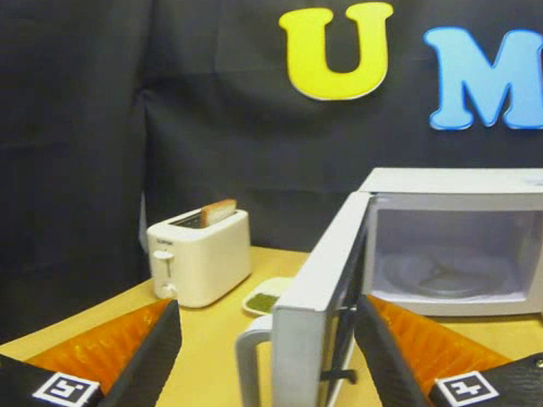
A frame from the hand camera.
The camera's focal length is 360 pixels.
[request] Determine the distance from point x=351, y=21 to point x=390, y=296. Measure in centimeters. Roughly is fine. Reply in plain English.
[reply] The distance separating point x=351, y=21 and point x=390, y=296 is roughly 78 cm.
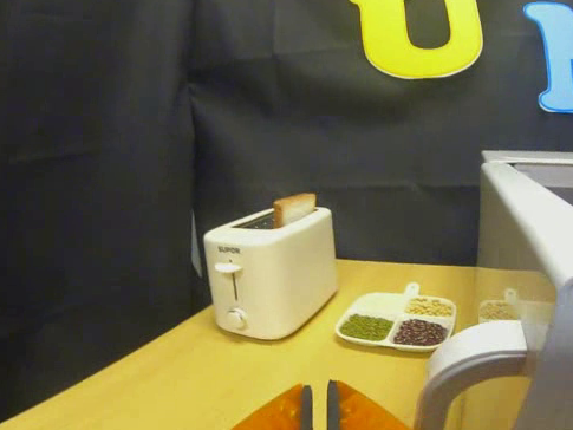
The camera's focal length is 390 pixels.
[request] Determine the distance from the divided white plate at x=398, y=319 to the white toaster at x=267, y=272. Measure in centimeters. Roughly is fine. Reply in plain English.
[reply] The distance separating the divided white plate at x=398, y=319 and the white toaster at x=267, y=272 is roughly 19 cm.
